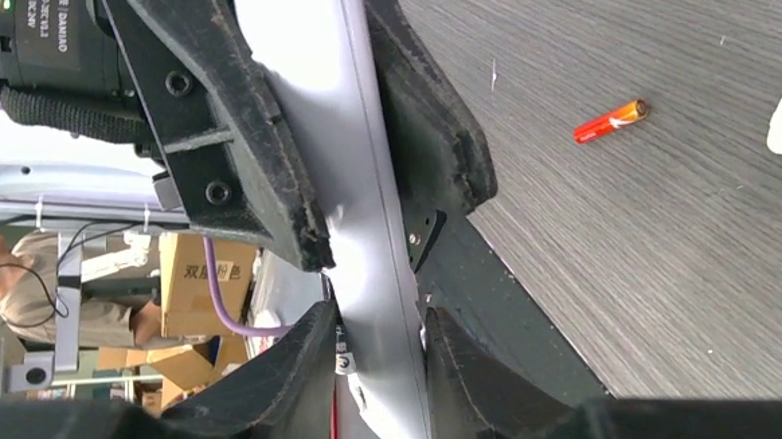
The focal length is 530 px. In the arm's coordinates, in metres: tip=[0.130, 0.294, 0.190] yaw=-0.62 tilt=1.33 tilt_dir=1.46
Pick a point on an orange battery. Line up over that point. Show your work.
Orange battery: at (632, 113)
Where the gripper would land: (737, 320)
Gap right in the image ≈ -0.036 m
Gap up in the image ≈ 0.105 m
Image right, in the arm's axes = (cos(yaw), sin(yaw)) = (cos(-0.62), sin(-0.62)) = (0.814, -0.581)
Image up, in the arm's axes = (-sin(yaw), cos(yaw)) = (0.581, 0.814)
Move = gap right * image right + gap up * image up = -0.036 * (0.814, -0.581) + 0.105 * (0.581, 0.814) = (0.032, 0.106) m
New position = tip + move = (0.130, 0.294) + (0.032, 0.106) = (0.162, 0.400) m
Length of the move = sqrt(0.032^2 + 0.106^2) = 0.111 m
Lined up before moving (within 0.02 m)? 0.111 >= 0.02, so no
